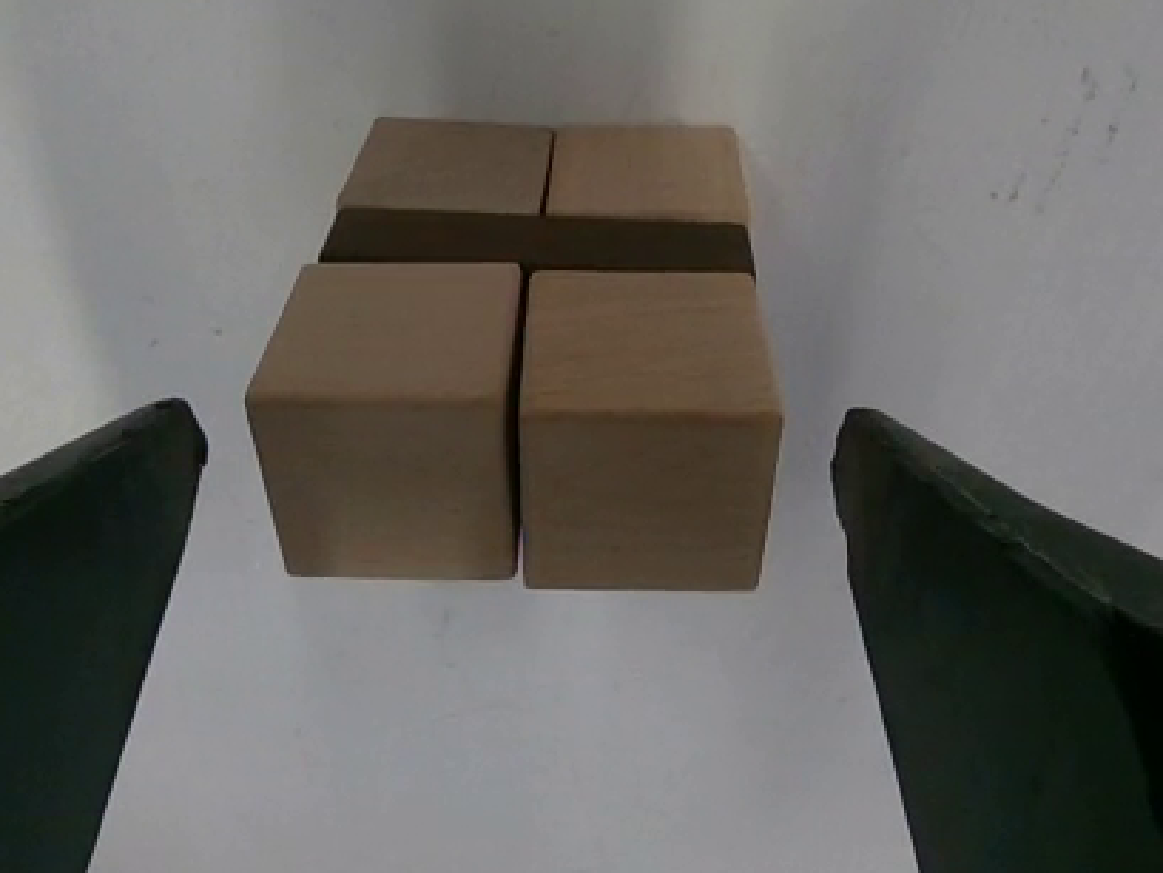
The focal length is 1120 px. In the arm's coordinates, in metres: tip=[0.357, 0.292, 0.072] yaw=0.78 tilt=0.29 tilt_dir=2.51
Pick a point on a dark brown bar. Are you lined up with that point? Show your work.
Dark brown bar: at (536, 240)
Spot straight below the gripper: (512, 425)
Error right in the image ≈ 0.002 m
Error up in the image ≈ 0.016 m
Image right, in the arm's axes = (cos(yaw), sin(yaw)) = (cos(0.78), sin(0.78)) = (0.711, 0.703)
Image up, in the arm's axes = (-sin(yaw), cos(yaw)) = (-0.703, 0.711)
Move = error right * image right + error up * image up = 0.002 * (0.711, 0.703) + 0.016 * (-0.703, 0.711) = (-0.010, 0.013) m
New position = tip + move = (0.357, 0.292) + (-0.010, 0.013) = (0.347, 0.305) m
Length of the move = sqrt((-0.010)^2 + 0.013^2) = 0.016 m
Lined up (within 0.02 m)? 0.016 < 0.02, so yes
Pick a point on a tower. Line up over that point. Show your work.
Tower: at (518, 379)
Spot straight below the gripper: (512, 425)
Error right in the image ≈ 0.003 m
Error up in the image ≈ 0.014 m
Image right, in the arm's axes = (cos(yaw), sin(yaw)) = (cos(0.78), sin(0.78)) = (0.711, 0.703)
Image up, in the arm's axes = (-sin(yaw), cos(yaw)) = (-0.703, 0.711)
Move = error right * image right + error up * image up = 0.003 * (0.711, 0.703) + 0.014 * (-0.703, 0.711) = (-0.008, 0.012) m
New position = tip + move = (0.357, 0.292) + (-0.008, 0.012) = (0.349, 0.304) m
Length of the move = sqrt((-0.008)^2 + 0.012^2) = 0.014 m
Lined up before the move (within 0.02 m)? 0.014 < 0.02, so yes
